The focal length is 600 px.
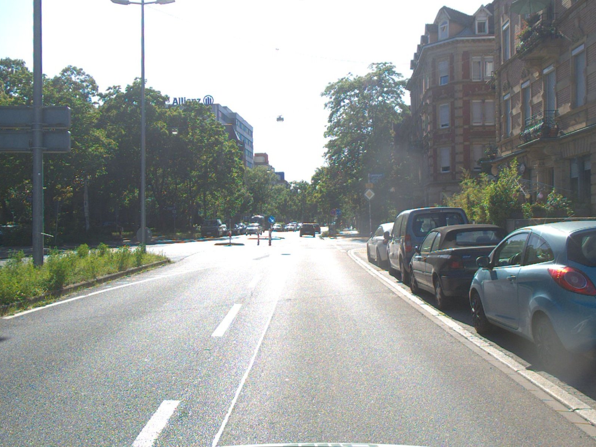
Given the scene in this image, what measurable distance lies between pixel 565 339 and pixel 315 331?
11.6ft

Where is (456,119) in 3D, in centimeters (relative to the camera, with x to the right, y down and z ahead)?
(1308, -817, 4968)

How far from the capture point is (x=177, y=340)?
786 cm

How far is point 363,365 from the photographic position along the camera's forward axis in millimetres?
6657

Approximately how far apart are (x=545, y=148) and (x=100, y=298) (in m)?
19.3

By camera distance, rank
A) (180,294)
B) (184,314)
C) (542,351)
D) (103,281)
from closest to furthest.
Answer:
(542,351)
(184,314)
(180,294)
(103,281)

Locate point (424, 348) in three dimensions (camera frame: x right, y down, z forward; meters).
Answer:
(1.55, 1.47, 7.41)

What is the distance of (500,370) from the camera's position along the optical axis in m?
6.38

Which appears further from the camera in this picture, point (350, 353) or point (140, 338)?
point (140, 338)

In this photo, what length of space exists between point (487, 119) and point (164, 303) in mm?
43440

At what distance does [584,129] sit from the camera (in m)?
21.5

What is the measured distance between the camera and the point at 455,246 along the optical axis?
10.6 m

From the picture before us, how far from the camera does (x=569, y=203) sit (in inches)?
881

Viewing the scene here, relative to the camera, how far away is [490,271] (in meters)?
8.15

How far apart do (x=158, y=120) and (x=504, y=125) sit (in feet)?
121

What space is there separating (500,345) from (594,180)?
634 inches

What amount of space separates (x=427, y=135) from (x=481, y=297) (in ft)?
150

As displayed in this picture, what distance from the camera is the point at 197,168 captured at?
6693 cm

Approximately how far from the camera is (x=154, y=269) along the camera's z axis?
18.7 metres

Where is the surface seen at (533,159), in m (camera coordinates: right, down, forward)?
(10.35, -2.68, 26.34)

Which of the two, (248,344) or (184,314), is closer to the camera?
(248,344)

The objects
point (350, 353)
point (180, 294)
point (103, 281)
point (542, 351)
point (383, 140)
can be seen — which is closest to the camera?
point (542, 351)

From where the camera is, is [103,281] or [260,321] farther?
[103,281]
